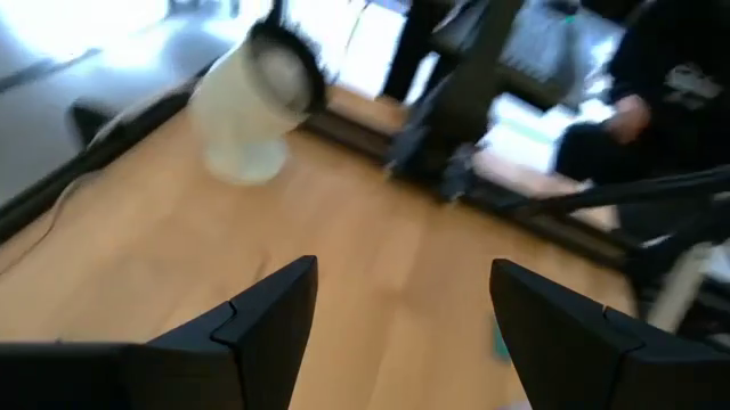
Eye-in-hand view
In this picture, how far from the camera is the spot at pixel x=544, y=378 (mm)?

79

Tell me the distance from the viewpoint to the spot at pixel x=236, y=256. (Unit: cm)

41.4

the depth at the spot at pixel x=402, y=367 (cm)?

38.6

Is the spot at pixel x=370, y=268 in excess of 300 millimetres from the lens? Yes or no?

Yes.

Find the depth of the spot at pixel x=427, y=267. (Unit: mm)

478

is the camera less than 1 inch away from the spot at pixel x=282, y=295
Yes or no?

No.

